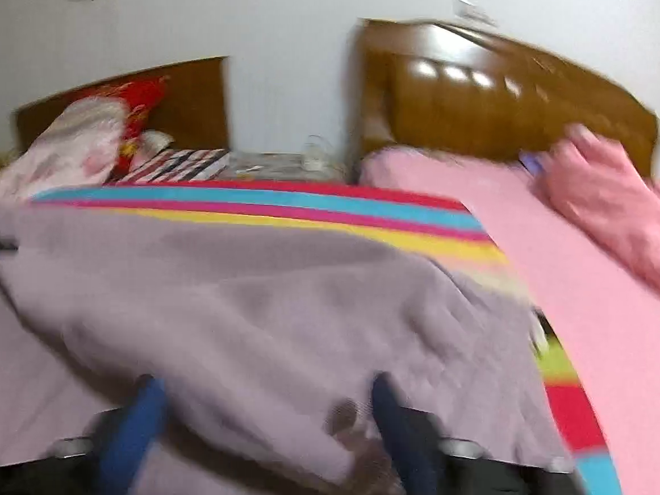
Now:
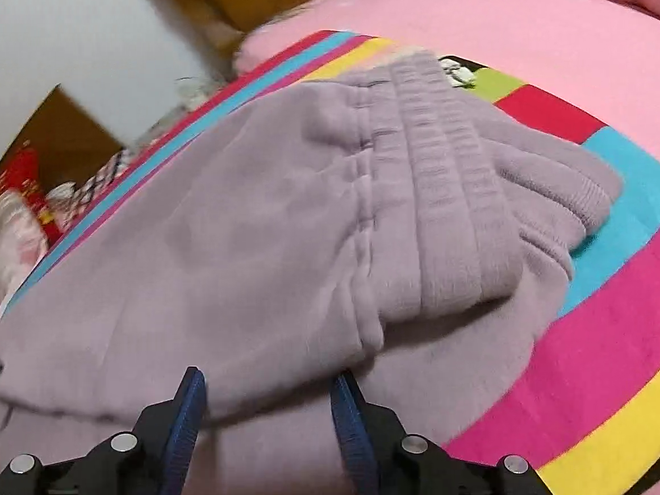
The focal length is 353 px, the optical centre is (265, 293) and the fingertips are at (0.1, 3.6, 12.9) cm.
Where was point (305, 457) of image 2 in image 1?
out of view
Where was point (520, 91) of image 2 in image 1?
[570, 388]
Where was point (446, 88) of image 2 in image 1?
[523, 348]
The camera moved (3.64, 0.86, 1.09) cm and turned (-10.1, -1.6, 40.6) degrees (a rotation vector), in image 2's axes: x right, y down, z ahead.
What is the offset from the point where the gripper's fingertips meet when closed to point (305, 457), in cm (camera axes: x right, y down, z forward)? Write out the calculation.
Match in image 1: out of view, so can't triangulate
Depth ≈ 11.4 cm
Right of the camera ≈ 1.4 cm
Down from the camera ≈ 5.8 cm
From the fingertips = (right, down, depth) - fingertips = (1.4, 5.8, 11.4) - (0.1, 3.6, 12.9) = (1.3, 2.2, -1.5) cm
Between the fingers? maybe
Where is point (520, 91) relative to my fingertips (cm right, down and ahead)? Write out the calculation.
Match in image 1: (570, 388)
Lens distortion: too large to triangulate
Depth ≈ 16.5 cm
Right of the camera ≈ 17.7 cm
Down from the camera ≈ -14.0 cm
From the fingertips = (right, down, depth) - fingertips = (17.7, -14.0, 16.5) - (0.1, 3.6, 12.9) = (17.6, -17.6, 3.6) cm
Between the fingers? no
